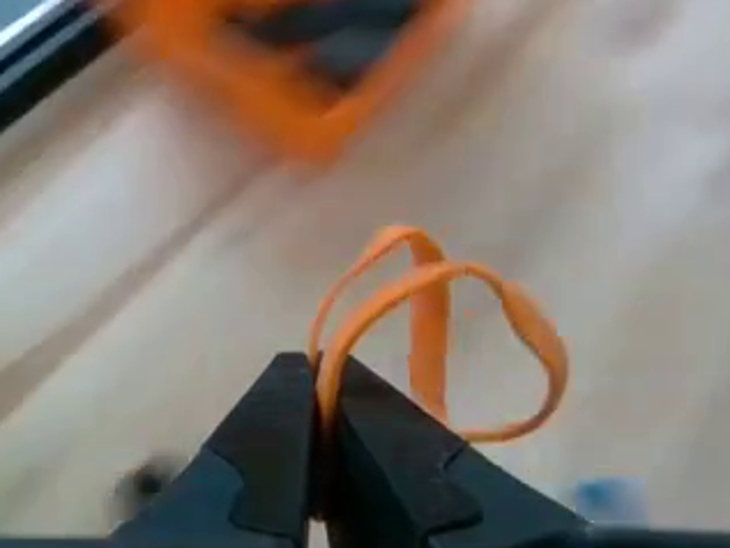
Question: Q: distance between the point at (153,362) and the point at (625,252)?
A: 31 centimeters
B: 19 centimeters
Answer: B: 19 centimeters

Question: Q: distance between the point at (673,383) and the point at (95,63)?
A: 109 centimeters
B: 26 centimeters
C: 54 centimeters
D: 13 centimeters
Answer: B: 26 centimeters

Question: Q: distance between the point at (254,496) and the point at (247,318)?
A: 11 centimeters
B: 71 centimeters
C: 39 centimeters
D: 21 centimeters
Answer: D: 21 centimeters

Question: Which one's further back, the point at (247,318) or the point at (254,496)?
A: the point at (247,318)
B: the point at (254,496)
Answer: A: the point at (247,318)

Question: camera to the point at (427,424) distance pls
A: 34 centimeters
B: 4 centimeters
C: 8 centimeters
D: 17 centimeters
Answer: C: 8 centimeters

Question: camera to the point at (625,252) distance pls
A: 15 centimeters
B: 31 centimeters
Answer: B: 31 centimeters

